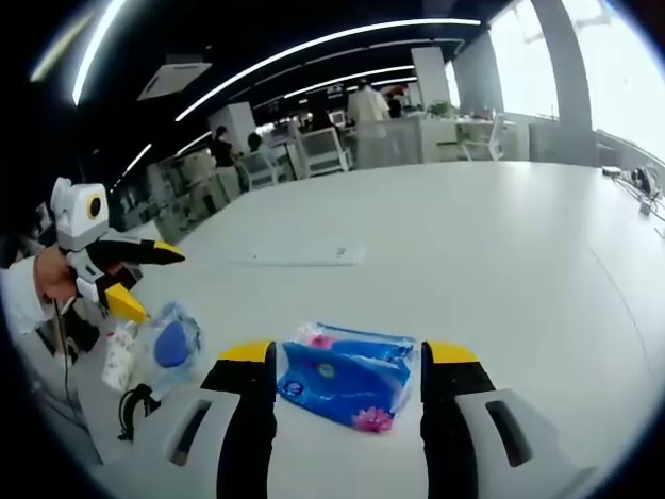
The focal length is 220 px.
From the lens, the spot at (384,116) is about 2.23 m away.
The camera is separated from the spot at (229,345) by 0.28 m.
The distance from the camera to the spot at (260,86) comes out to 4.39 m.
Looking through the camera, the spot at (281,61) is about 3.57 m away.
Comparing the spot at (200,297) and the spot at (247,166), the more distant object is the spot at (247,166).
Taking depth into account, the spot at (365,422) and the spot at (247,166) are 3.17 m apart.
By my estimate, the spot at (365,422) is 0.15 m from the camera.
The 3D distance between the spot at (281,61) and the spot at (229,345) comes to 5.48 m.
